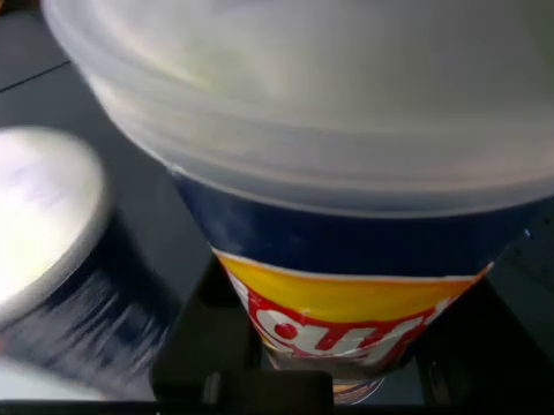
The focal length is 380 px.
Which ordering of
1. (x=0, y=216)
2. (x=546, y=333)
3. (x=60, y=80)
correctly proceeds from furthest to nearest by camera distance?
(x=60, y=80), (x=546, y=333), (x=0, y=216)

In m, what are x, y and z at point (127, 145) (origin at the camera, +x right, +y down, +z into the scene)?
(-0.159, -0.066, 0.415)

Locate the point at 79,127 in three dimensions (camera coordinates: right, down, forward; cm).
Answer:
(-22.1, -9.0, 43.8)

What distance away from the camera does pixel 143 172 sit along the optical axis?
1.281 ft

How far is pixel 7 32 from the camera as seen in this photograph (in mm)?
583

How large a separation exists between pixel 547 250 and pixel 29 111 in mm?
546

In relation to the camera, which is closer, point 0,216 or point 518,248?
point 0,216

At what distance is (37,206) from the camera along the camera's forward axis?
0.098m

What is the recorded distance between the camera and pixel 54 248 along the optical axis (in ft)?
0.295

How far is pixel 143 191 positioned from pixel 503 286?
0.329 m

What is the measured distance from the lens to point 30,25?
1.941 feet

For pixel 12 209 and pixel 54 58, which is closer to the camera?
pixel 12 209

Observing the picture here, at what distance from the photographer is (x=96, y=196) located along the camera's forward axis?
0.332ft

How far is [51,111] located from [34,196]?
42.5cm

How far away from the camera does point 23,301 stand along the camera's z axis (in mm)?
84

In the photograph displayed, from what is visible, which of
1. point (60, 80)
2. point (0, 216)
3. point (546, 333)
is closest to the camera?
point (0, 216)

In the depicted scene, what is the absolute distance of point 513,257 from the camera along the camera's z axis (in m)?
0.294

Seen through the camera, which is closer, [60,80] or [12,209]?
[12,209]

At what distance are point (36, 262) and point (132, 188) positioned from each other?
30.5 cm

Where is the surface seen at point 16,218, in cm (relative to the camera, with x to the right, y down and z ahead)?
(-6.3, 0.3, 9.7)

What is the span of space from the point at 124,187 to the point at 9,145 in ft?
0.903

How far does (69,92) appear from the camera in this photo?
48.0cm
